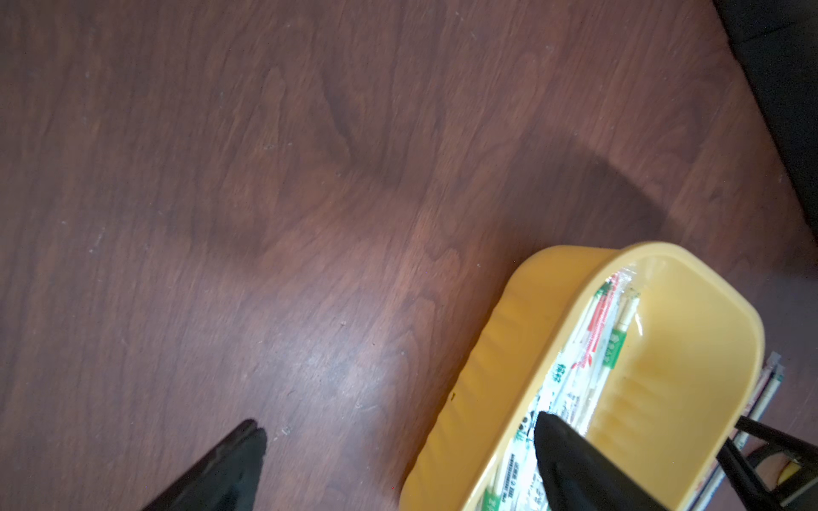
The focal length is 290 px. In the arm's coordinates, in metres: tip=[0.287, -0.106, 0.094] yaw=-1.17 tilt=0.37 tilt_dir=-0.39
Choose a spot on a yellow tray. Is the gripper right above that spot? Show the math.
Yellow tray: at (683, 378)
Where the gripper would land: (368, 321)
Offset right in the image ≈ 0.210 m
Offset up in the image ≈ -0.050 m
Image right, in the arm's axes = (cos(yaw), sin(yaw)) = (cos(-1.17), sin(-1.17)) = (0.390, -0.921)
Image up, in the arm's axes = (-sin(yaw), cos(yaw)) = (0.921, 0.390)
Move = offset right × image right + offset up × image up = 0.210 × (0.390, -0.921) + (-0.050) × (0.921, 0.390) = (0.036, -0.213) m
Goal = tip + move = (0.287, -0.106) + (0.036, -0.213) = (0.323, -0.319) m
Length of the move = √(0.036² + (-0.213)²) = 0.216 m
Lined up (within 0.02 m)? 0.216 ≥ 0.02, so no
